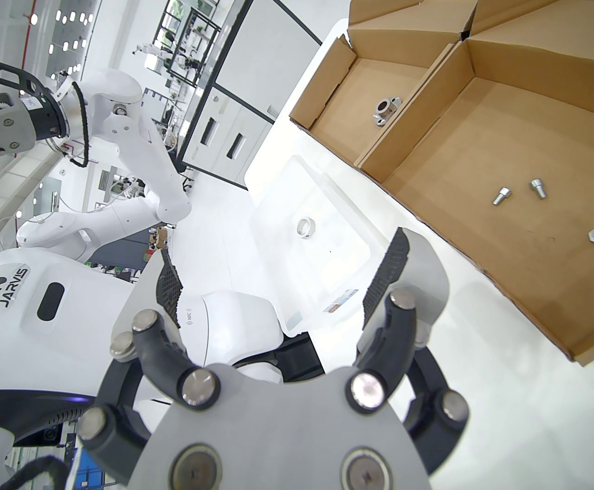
Input: depth from camera for the white table at (463, 325)
A: 10 in B: 5 in
Output: A
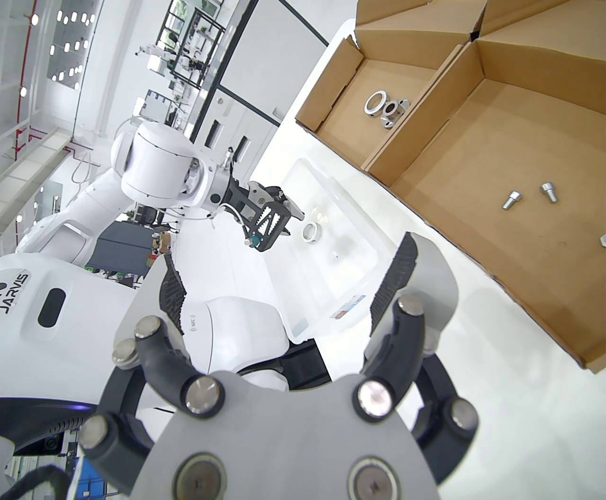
Input: depth from camera for the surface at (135, 139)
A: 11 in B: 6 in C: 21 in
Output: A
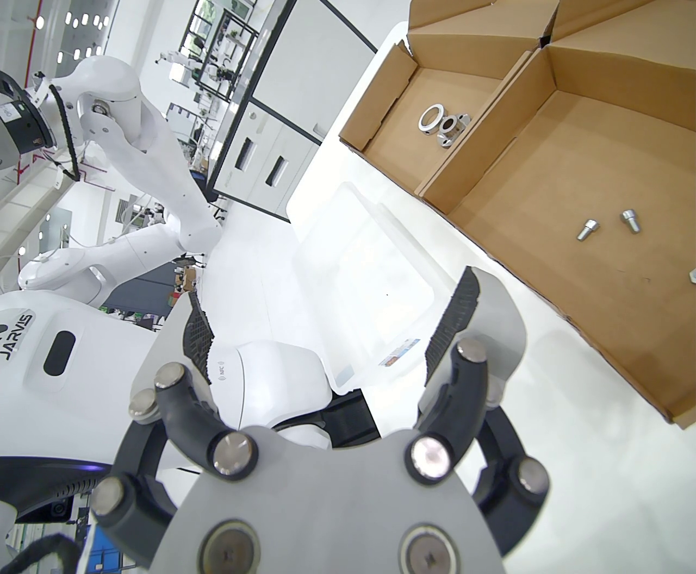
Input: depth from camera for the surface at (528, 117)
A: 7 in B: 12 in C: 20 in
Output: B
